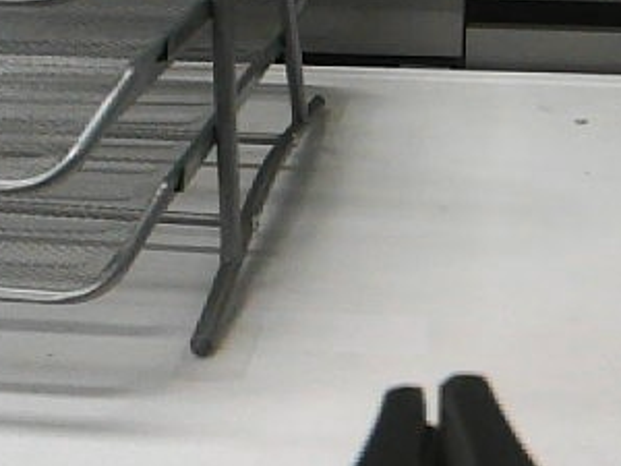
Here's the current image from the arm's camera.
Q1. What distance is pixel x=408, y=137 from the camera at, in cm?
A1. 64.8 cm.

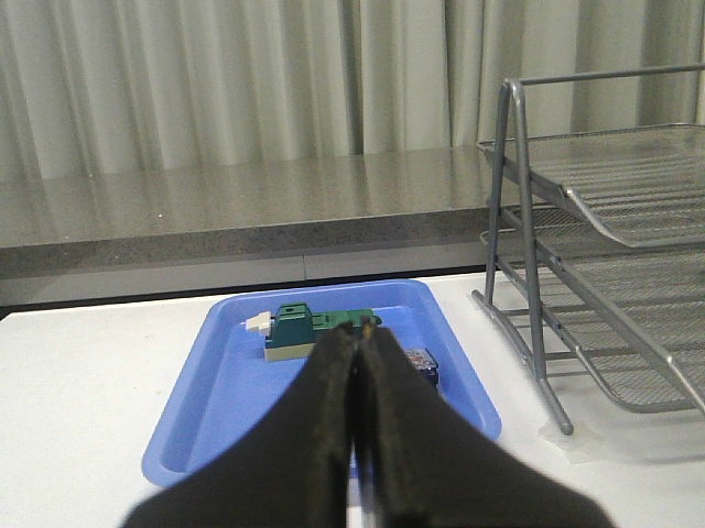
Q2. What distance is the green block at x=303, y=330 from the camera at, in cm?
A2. 55.2 cm.

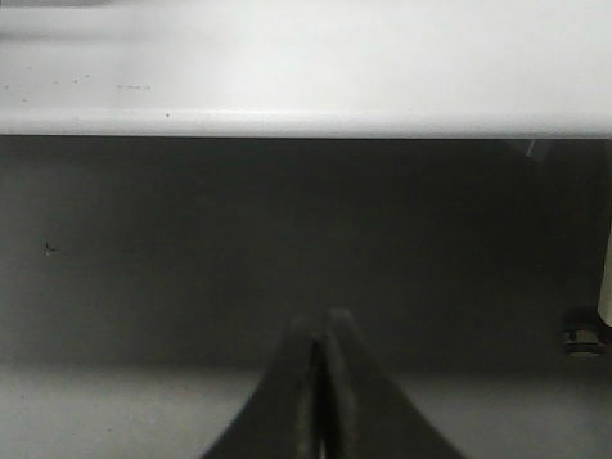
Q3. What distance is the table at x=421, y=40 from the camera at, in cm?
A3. 39.8 cm.

